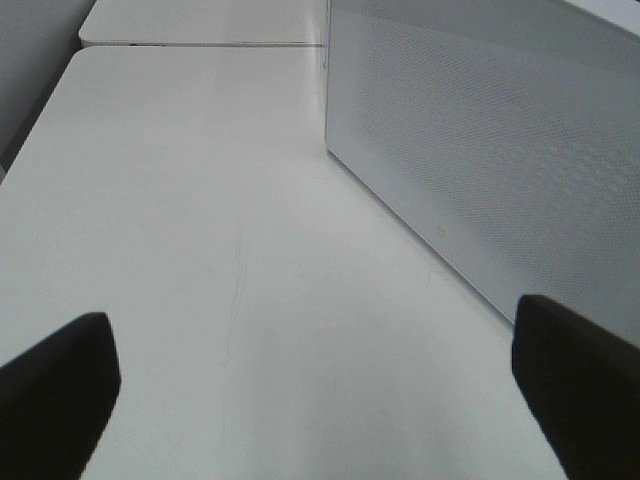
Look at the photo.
Centering the claw on the microwave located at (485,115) means moving it 11.4 cm right and 2.0 cm up.
Only counting the approach direction, the microwave is forward of the fingertip plane by 22.8 cm.
